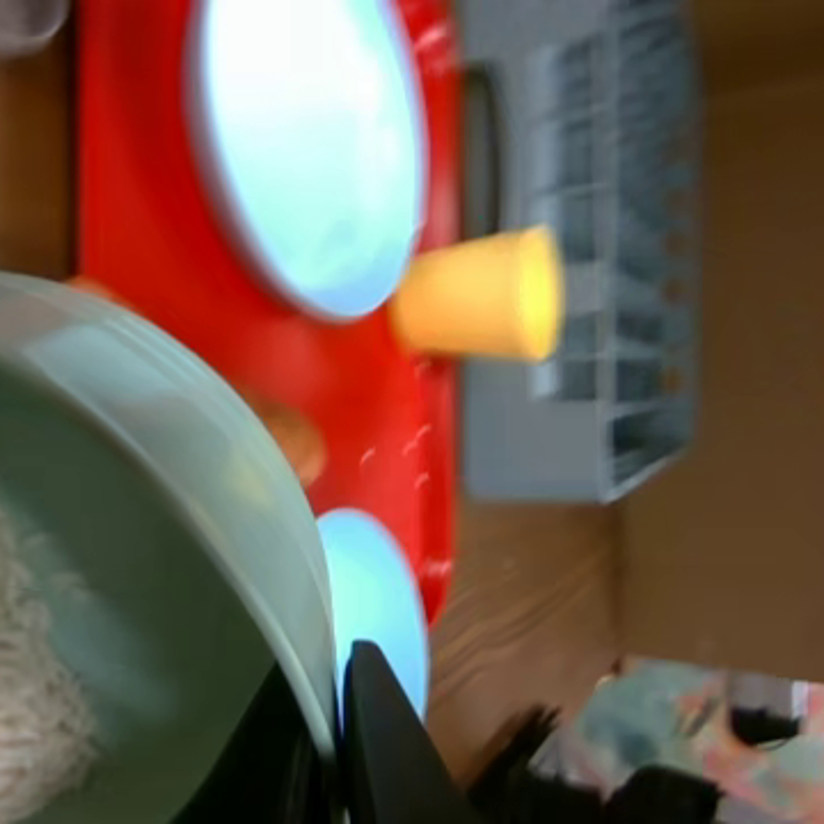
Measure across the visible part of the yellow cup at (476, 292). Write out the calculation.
True size ≈ 6.2 cm
Endpoints: (476, 241), (476, 353)
Size in pixels = 353 − 241 = 112 px
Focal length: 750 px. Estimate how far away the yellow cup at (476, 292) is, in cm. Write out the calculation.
Distance from the camera = focal length × true size ÷ size in pixels = 750 × 6.2 ÷ 112 = 41.5 cm
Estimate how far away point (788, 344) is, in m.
0.883
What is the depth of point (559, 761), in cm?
66.0
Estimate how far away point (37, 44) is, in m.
0.239
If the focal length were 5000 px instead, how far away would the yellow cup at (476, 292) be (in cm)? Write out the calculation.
Distance from the camera = focal length × true size ÷ size in pixels = 5000 × 6.2 ÷ 112 = 276.8 cm
